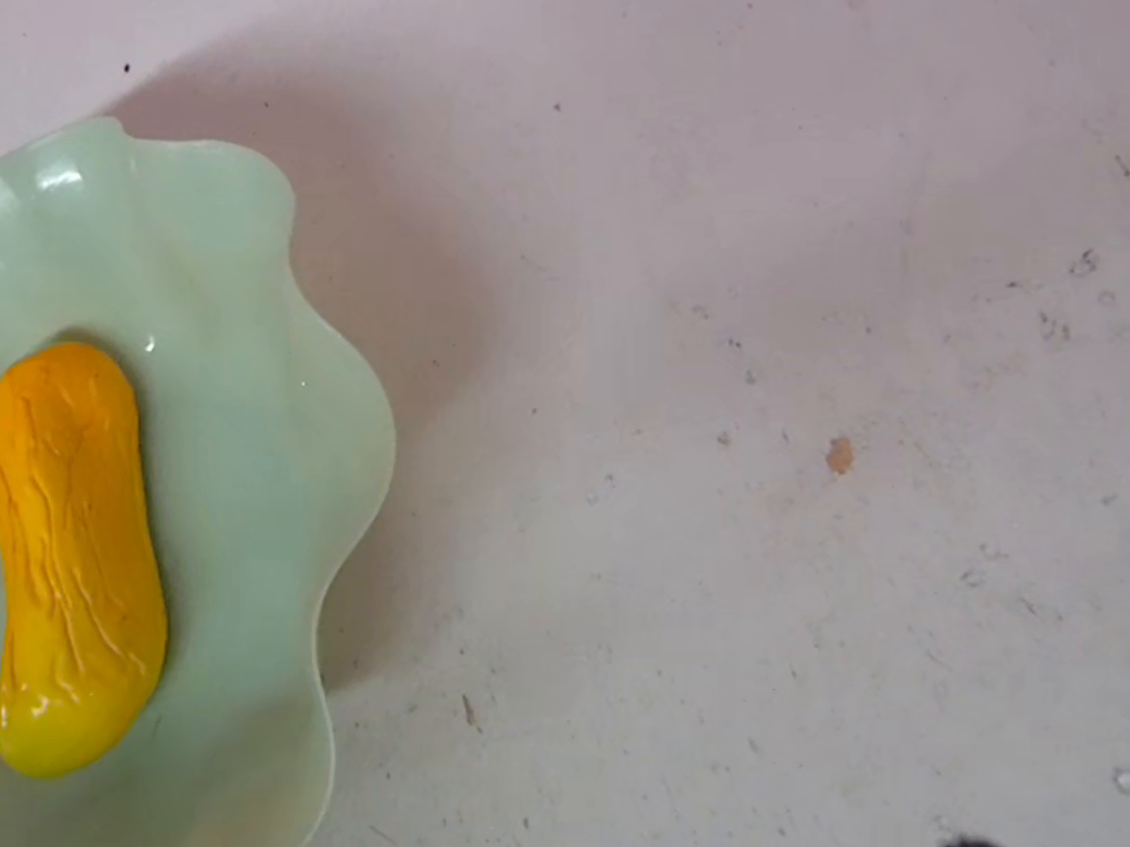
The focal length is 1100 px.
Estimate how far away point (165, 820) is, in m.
0.291
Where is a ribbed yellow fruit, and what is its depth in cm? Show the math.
Position in the image: (69, 506)
Opposite edges: (1, 562), (154, 555)
Apparent size = sqrt((154 - 1)**2 + (562 - 555)**2) = 153 px
Real size ~ 4.4 cm
Depth = focal length * real size / apparent size = 1100 * 4.4 / 153 = 31.6 cm
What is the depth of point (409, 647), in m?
0.300
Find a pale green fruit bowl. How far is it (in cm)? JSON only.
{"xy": [113, 240], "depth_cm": 36.1}
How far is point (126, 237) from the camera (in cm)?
35.8
